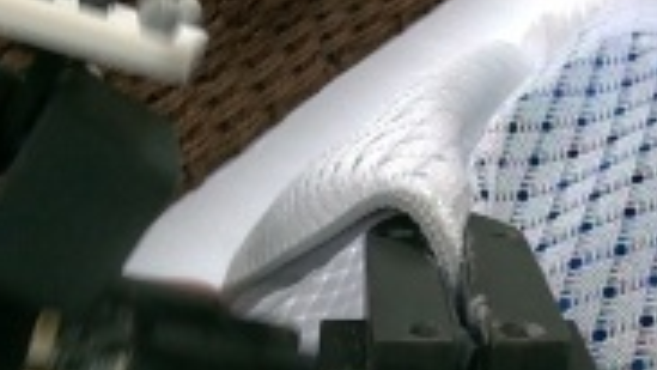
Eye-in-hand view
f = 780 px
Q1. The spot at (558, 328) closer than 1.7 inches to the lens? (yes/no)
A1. no

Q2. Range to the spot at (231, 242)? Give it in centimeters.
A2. around 30.6 centimeters

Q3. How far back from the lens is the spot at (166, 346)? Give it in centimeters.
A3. around 14.1 centimeters

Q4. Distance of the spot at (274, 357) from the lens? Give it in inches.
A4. around 5.9 inches

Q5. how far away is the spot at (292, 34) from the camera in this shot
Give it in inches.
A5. around 14.2 inches

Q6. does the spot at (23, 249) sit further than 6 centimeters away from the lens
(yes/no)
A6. yes

